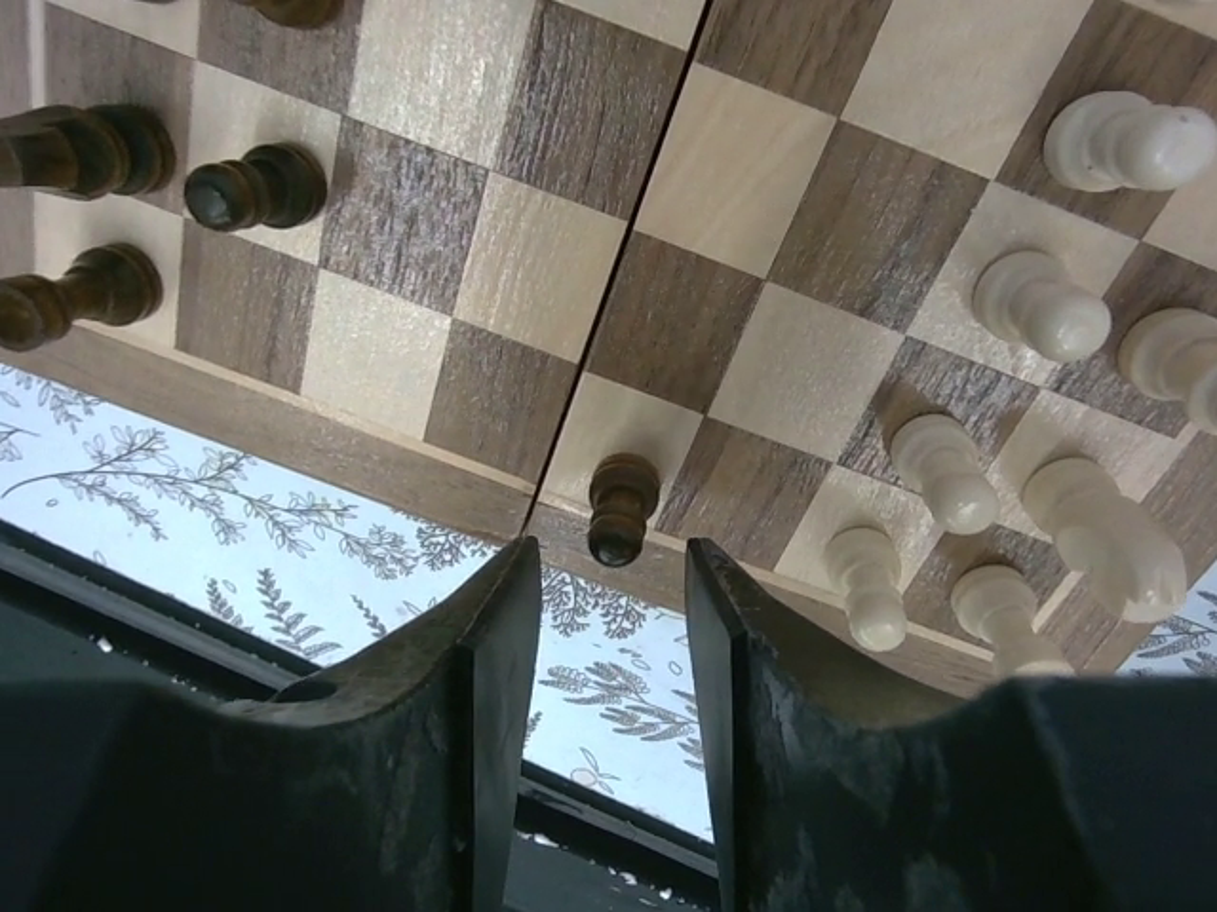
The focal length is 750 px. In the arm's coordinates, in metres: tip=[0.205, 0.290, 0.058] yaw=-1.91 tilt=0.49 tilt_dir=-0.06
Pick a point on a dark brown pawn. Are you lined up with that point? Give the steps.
Dark brown pawn: at (628, 479)
Going straight down, the gripper lands at: (607, 560)
Offset right in the image ≈ 0.002 m
Offset up in the image ≈ 0.011 m
Image right, in the arm's axes = (cos(yaw), sin(yaw)) = (cos(-1.91), sin(-1.91)) = (-0.333, -0.943)
Image up, in the arm's axes = (-sin(yaw), cos(yaw)) = (0.943, -0.333)
Move = offset right × image right + offset up × image up = 0.002 × (-0.333, -0.943) + 0.011 × (0.943, -0.333) = (0.010, -0.006) m
Goal = tip + move = (0.205, 0.290) + (0.010, -0.006) = (0.215, 0.284) m
Distance to move = √(0.010² + (-0.006)²) = 0.012 m
Lined up (within 0.02 m)? 0.012 < 0.02, so yes
